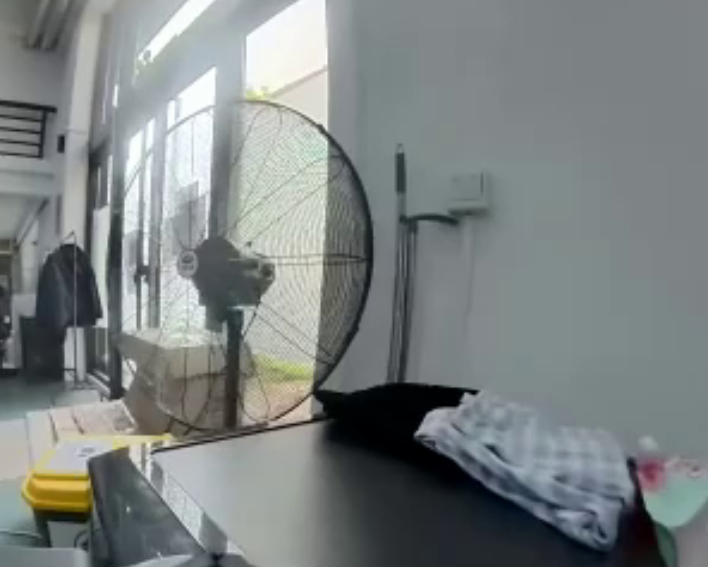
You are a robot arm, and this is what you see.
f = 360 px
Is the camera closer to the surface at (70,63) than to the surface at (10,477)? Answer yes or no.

No

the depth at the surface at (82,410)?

1.2 meters

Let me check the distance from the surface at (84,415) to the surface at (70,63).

5.1 meters

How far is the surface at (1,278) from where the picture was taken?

4.1 meters

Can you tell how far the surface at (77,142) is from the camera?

3.6 meters

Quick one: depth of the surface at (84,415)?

1.2 meters

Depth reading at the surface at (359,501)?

0.2 meters

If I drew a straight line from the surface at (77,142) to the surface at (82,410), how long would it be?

4.0 meters

